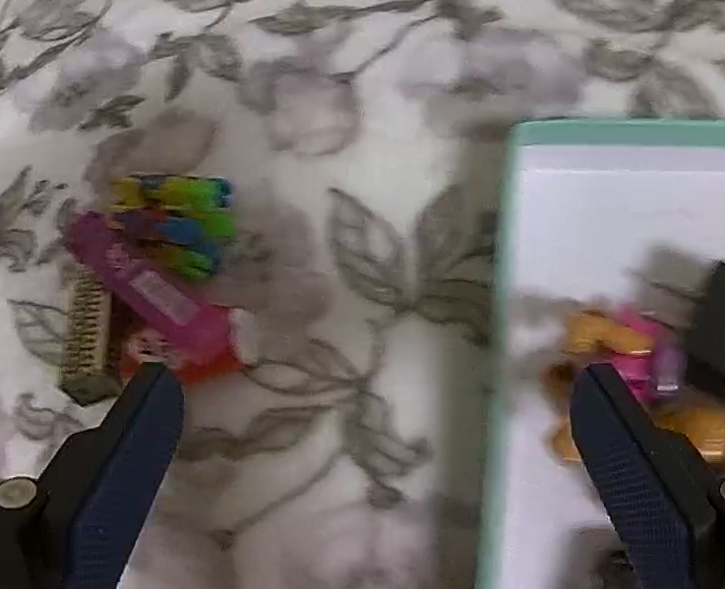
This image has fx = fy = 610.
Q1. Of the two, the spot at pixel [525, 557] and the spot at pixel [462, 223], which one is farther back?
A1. The spot at pixel [462, 223]

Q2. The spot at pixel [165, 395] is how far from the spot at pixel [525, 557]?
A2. About 13.1 centimetres

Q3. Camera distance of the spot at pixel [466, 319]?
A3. About 20.9 centimetres

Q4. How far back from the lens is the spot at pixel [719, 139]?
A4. About 18.5 centimetres

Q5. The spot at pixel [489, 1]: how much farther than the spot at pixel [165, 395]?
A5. About 14.1 centimetres

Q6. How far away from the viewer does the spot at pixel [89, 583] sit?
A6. About 7.2 centimetres

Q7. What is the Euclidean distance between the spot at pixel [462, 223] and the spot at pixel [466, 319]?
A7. About 3.6 centimetres

